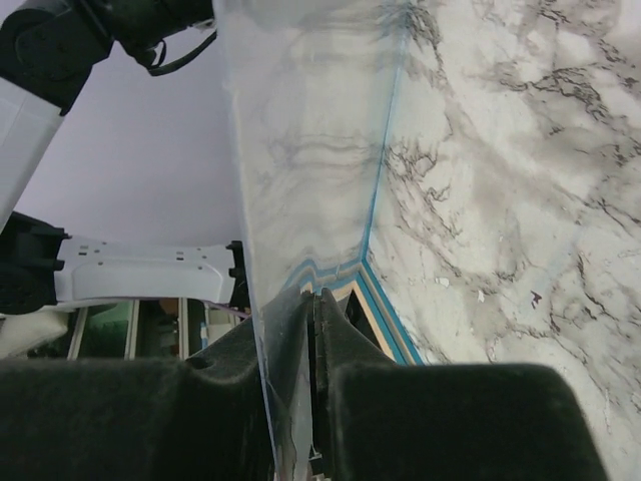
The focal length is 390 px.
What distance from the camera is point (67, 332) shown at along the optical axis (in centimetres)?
249.3

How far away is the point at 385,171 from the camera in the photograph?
368 millimetres

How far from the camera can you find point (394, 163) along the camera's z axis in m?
0.348

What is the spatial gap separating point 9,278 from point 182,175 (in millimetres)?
381

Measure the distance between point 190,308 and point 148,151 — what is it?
2.182 meters

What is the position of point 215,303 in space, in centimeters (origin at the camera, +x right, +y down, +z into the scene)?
(-14.1, 7.8, 51.5)

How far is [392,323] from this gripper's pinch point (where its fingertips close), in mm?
250

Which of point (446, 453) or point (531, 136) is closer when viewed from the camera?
point (446, 453)

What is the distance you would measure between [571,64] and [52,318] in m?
2.941

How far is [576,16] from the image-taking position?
166mm

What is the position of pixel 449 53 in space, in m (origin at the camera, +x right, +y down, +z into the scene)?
(0.081, -0.123, 0.252)

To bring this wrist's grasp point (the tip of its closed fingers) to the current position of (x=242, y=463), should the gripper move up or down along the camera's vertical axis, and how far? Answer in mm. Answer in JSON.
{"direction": "down", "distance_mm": 19}

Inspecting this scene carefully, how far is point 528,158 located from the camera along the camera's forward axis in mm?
200

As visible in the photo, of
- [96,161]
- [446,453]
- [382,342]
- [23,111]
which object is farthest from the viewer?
[96,161]

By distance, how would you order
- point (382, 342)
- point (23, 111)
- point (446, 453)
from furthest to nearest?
point (382, 342) > point (23, 111) > point (446, 453)

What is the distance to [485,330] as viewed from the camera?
0.822 ft

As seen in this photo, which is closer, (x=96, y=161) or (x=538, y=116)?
(x=538, y=116)

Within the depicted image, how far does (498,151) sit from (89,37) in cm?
29.6

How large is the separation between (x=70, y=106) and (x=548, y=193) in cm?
35.8

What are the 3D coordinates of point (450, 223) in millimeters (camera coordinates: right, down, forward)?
(89, -14, 275)

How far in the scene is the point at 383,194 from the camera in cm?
37.9

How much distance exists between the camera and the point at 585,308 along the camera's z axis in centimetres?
17.7

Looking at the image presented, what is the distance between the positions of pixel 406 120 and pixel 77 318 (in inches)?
114.20

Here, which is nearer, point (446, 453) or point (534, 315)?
point (446, 453)

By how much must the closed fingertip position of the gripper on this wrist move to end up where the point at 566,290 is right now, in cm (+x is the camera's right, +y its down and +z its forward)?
(12.2, 0.3, 3.8)

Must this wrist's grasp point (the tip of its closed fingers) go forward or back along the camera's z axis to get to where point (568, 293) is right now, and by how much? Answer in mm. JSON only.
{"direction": "forward", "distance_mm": 36}

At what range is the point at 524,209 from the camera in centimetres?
20.7
